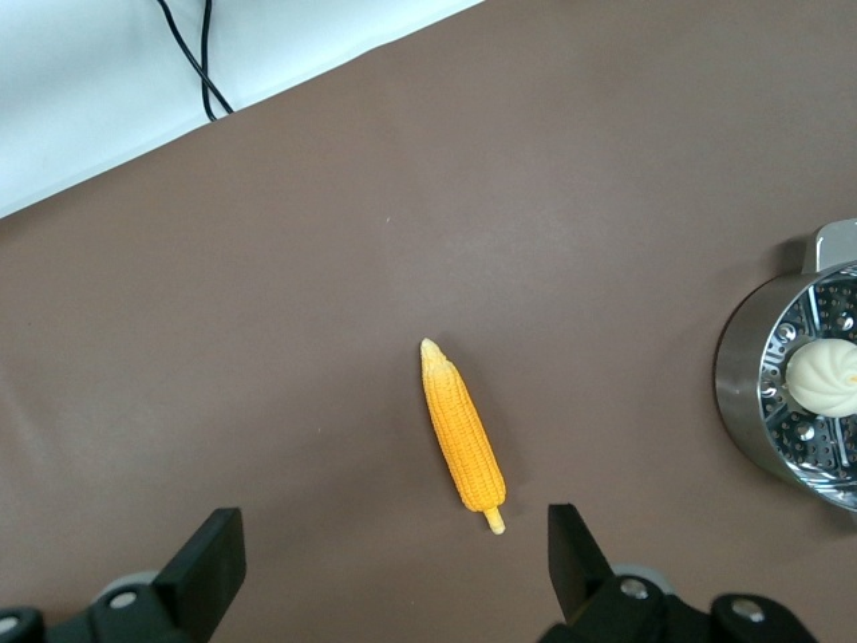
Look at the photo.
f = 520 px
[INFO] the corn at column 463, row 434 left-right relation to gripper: right
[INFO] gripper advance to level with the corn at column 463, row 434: 33.7cm
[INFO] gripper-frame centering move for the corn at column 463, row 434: 4.5cm right, then 8.9cm down
